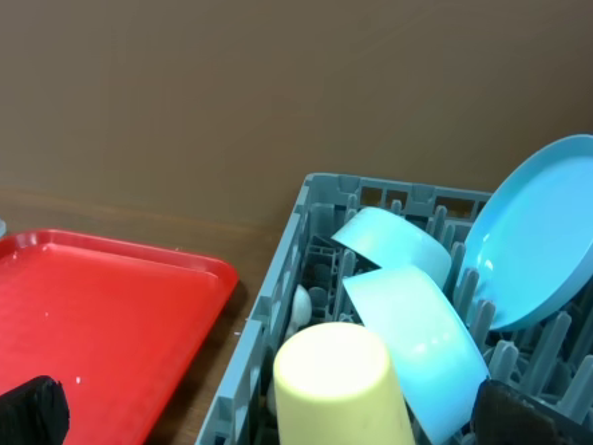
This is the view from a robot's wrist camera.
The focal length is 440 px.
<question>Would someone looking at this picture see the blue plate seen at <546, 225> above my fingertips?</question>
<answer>yes</answer>
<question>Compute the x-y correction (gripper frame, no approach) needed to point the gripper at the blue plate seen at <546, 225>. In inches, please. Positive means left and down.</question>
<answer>[-9.7, 3.0]</answer>
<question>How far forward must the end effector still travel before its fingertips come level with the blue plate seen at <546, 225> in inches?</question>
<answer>11.1</answer>
